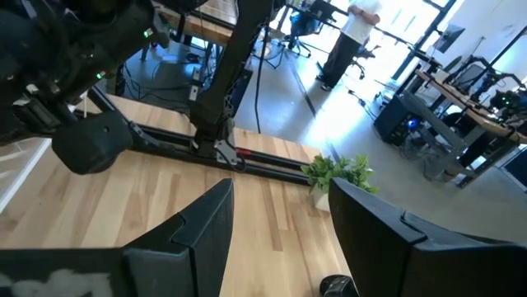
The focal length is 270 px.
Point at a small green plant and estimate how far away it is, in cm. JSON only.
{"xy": [323, 169], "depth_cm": 62.5}
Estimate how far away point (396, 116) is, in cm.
336.0
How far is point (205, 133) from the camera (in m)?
0.609
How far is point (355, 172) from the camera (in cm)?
61.5
